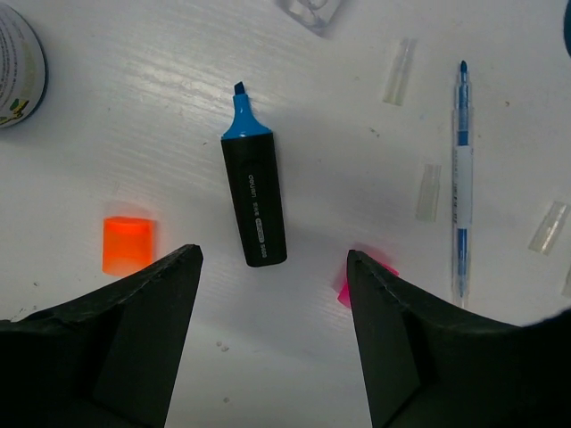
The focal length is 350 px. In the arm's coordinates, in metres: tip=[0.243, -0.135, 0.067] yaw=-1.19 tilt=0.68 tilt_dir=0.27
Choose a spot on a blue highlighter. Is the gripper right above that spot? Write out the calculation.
Blue highlighter: at (248, 147)
Spot straight below the gripper: (267, 231)
Gap right in the picture ≈ -0.010 m
Gap up in the picture ≈ 0.045 m
Picture right, in the arm's axes = (cos(yaw), sin(yaw)) = (cos(-1.19), sin(-1.19)) = (0.372, -0.928)
Picture up, in the arm's axes = (-sin(yaw), cos(yaw)) = (0.928, 0.372)
Move = gap right × picture right + gap up × picture up = -0.010 × (0.372, -0.928) + 0.045 × (0.928, 0.372) = (0.038, 0.026) m
Target = tip + move = (0.243, -0.135) + (0.038, 0.026) = (0.281, -0.109) m
Distance to move = √(0.038² + 0.026²) = 0.046 m
Lined up (within 0.02 m)? 0.046 ≥ 0.02, so no
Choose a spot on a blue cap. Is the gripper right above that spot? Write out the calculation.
Blue cap: at (244, 127)
Spot straight below the gripper: (267, 231)
Gap right in the picture ≈ -0.011 m
Gap up in the picture ≈ 0.055 m
Picture right, in the arm's axes = (cos(yaw), sin(yaw)) = (cos(-1.19), sin(-1.19)) = (0.372, -0.928)
Picture up, in the arm's axes = (-sin(yaw), cos(yaw)) = (0.928, 0.372)
Move = gap right × picture right + gap up × picture up = -0.011 × (0.372, -0.928) + 0.055 × (0.928, 0.372) = (0.047, 0.031) m
Target = tip + move = (0.243, -0.135) + (0.047, 0.031) = (0.290, -0.104) m
Distance to move = √(0.047² + 0.031²) = 0.056 m
Lined up (within 0.02 m)? 0.056 ≥ 0.02, so no
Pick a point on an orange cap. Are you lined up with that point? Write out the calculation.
Orange cap: at (128, 236)
Spot straight below the gripper: (267, 231)
Gap right in the picture ≈ -0.077 m
Gap up in the picture ≈ -0.004 m
Picture right, in the arm's axes = (cos(yaw), sin(yaw)) = (cos(-1.19), sin(-1.19)) = (0.372, -0.928)
Picture up, in the arm's axes = (-sin(yaw), cos(yaw)) = (0.928, 0.372)
Move = gap right × picture right + gap up × picture up = -0.077 × (0.372, -0.928) + (-0.004) × (0.928, 0.372) = (-0.032, 0.070) m
Target = tip + move = (0.243, -0.135) + (-0.032, 0.070) = (0.211, -0.065) m
Distance to move = √((-0.032)² + 0.070²) = 0.077 m
Lined up (within 0.02 m)? 0.077 ≥ 0.02, so no
